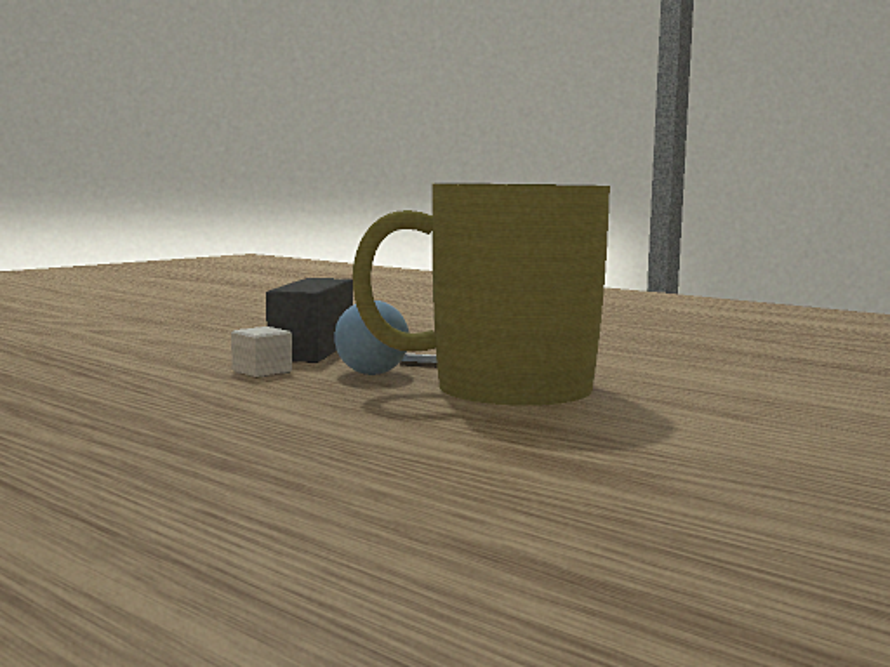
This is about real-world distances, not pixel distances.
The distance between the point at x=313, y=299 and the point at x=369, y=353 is 0.067 m.
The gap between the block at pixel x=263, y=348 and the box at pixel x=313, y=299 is 0.016 m.
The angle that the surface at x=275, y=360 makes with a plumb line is 0 degrees.
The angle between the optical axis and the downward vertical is 80 degrees.
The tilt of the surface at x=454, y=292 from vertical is 2 degrees.
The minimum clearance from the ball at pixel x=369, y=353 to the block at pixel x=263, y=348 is 0.025 m.
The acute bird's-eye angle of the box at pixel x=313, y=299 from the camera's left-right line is 80 degrees.
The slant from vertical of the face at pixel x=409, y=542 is 90 degrees.
